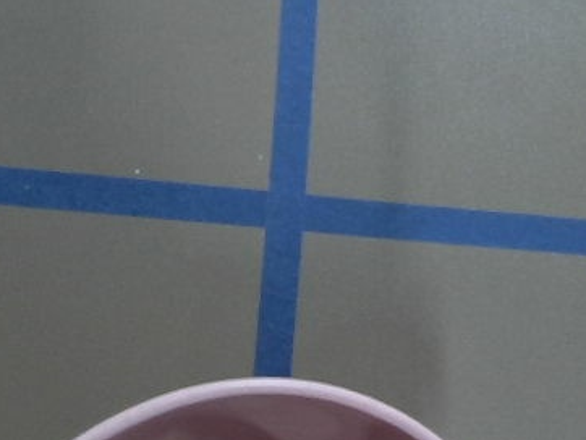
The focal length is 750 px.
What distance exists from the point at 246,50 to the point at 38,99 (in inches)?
2.23

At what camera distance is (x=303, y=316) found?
20.0cm

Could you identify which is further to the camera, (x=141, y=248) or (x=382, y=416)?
(x=141, y=248)

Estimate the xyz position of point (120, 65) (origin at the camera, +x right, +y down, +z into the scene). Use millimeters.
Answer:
(-46, -41, 203)

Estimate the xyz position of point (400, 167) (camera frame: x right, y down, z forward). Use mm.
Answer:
(29, -14, 205)

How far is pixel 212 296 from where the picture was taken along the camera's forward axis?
19.9cm

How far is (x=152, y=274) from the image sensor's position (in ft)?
0.652

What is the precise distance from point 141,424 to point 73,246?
54mm

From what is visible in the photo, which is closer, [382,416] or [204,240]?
[382,416]

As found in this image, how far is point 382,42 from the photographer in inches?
8.17

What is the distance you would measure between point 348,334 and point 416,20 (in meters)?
0.089

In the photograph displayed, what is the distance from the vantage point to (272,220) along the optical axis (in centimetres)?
20.2

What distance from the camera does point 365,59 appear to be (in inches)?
8.14

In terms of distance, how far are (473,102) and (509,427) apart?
8.9 cm

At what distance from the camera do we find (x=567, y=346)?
0.203 metres

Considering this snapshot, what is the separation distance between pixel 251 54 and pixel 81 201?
60 mm

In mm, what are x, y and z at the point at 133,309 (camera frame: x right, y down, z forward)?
(-42, 24, 198)

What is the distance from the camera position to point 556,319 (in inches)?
8.01

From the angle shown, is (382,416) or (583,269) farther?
(583,269)

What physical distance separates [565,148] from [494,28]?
0.128ft

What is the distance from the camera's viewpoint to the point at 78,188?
0.200 metres
